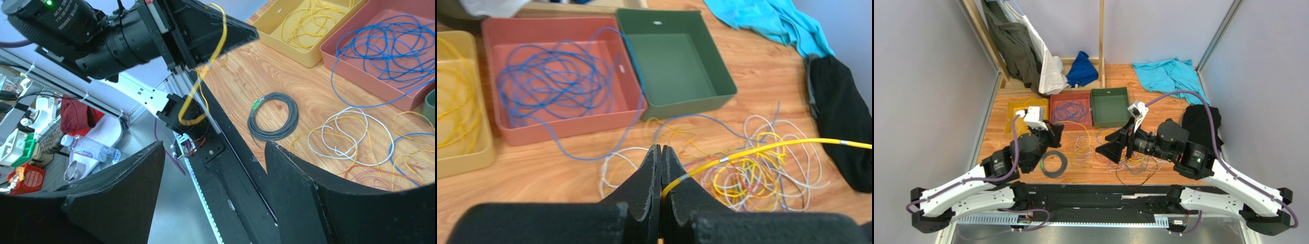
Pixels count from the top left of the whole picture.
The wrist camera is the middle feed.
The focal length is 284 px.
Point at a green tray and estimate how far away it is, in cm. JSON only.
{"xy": [688, 105], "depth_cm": 47.9}
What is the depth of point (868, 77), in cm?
72.6
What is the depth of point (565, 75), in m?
0.472
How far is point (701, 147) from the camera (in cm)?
50.5
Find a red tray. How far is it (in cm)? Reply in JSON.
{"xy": [570, 131], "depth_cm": 40.8}
